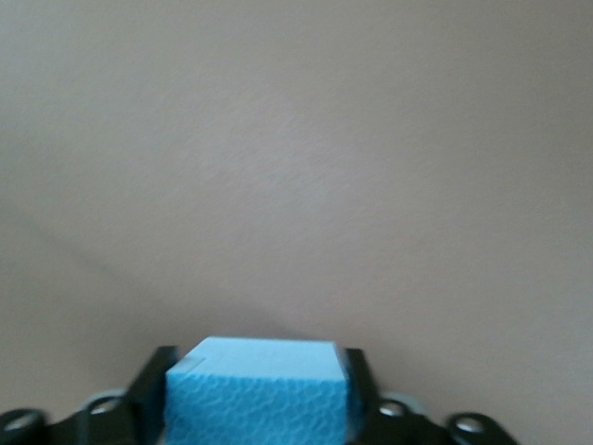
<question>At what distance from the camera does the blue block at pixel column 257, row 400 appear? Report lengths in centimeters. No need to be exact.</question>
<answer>13 cm</answer>
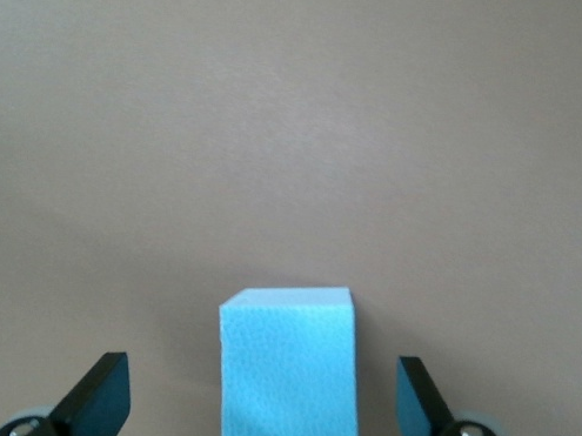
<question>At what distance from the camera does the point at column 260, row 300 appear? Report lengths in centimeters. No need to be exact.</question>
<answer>21 cm</answer>
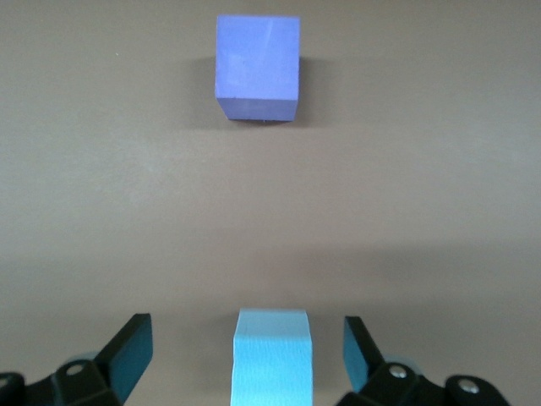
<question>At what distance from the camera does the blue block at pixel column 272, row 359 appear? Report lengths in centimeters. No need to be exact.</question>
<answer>21 cm</answer>
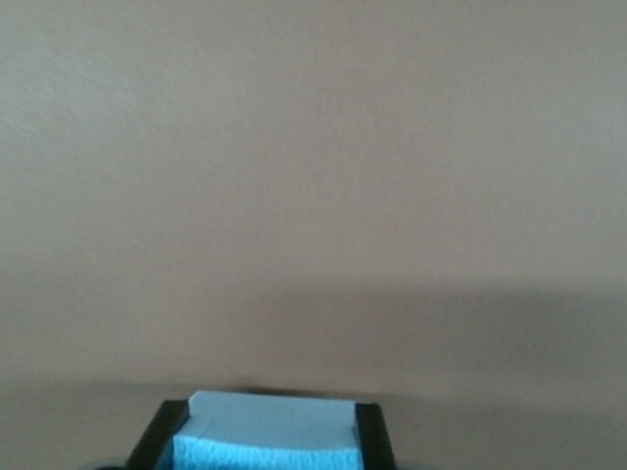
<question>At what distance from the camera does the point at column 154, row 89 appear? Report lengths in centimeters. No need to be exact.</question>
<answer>21 cm</answer>
